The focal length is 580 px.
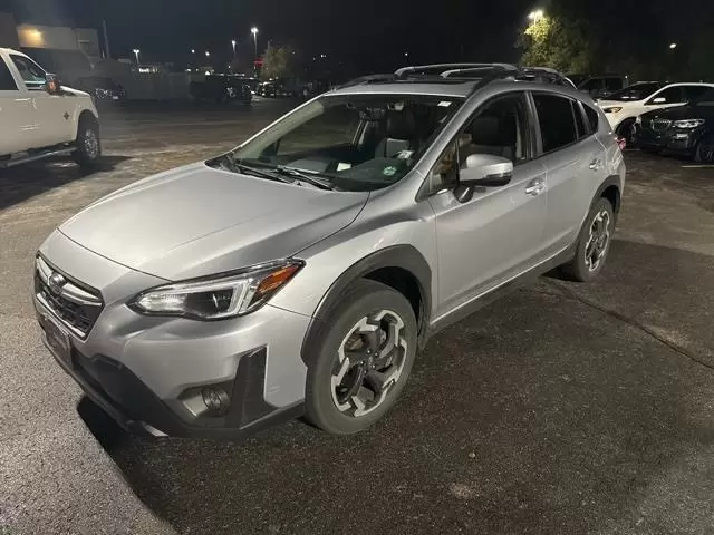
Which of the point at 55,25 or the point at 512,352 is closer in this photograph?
the point at 512,352

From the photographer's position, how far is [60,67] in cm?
3347

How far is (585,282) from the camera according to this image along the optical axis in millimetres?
4898

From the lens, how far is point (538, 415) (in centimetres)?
307

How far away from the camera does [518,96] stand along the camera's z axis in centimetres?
378

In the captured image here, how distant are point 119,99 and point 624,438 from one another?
37.8 m

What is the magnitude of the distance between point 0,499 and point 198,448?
0.82 meters

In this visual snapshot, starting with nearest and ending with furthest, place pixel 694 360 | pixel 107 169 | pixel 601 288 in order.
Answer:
pixel 694 360 → pixel 601 288 → pixel 107 169

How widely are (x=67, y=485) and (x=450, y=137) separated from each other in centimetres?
253

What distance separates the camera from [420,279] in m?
2.97

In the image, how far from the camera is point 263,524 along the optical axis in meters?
2.33

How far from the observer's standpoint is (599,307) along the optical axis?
444cm

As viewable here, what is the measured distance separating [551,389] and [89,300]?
2.47 metres

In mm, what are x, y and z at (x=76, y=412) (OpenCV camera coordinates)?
(-1472, 764, 3047)

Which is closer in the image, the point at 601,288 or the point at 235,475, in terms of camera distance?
the point at 235,475

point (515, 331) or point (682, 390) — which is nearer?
point (682, 390)

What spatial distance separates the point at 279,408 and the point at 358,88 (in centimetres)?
248

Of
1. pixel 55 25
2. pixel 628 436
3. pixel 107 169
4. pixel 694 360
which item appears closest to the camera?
pixel 628 436

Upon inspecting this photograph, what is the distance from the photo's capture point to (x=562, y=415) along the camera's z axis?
121 inches

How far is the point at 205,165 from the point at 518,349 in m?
2.37

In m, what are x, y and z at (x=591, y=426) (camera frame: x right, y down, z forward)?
(1.20, 0.81, 2.97)

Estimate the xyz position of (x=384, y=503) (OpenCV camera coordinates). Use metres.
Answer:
(0.12, 0.99, 2.45)

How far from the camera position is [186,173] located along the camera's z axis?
11.9 ft
